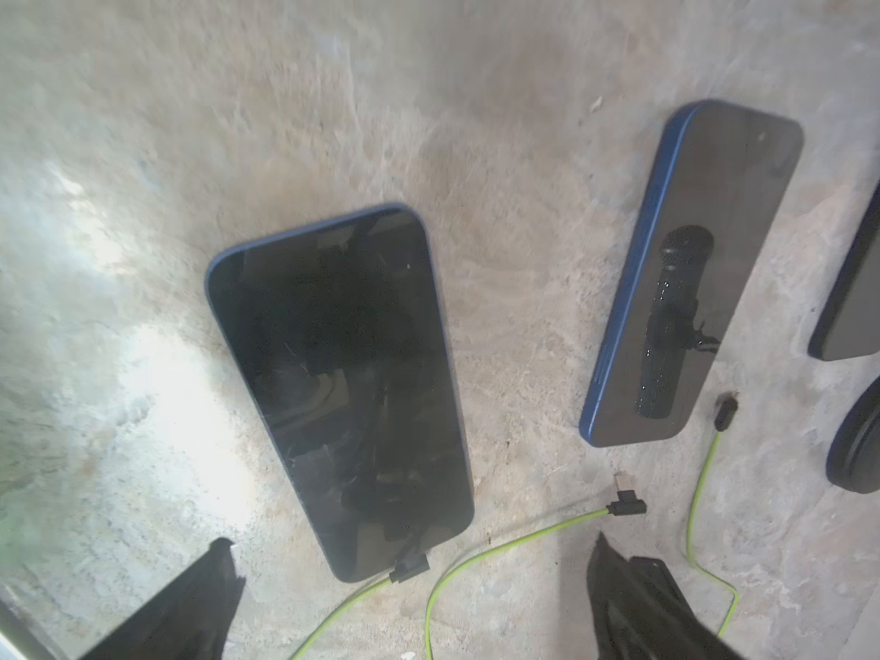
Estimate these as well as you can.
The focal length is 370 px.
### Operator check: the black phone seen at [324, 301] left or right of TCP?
left

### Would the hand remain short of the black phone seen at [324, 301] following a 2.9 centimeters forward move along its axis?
yes

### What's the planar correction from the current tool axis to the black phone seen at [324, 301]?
left 3.0 centimeters and up 4.5 centimeters

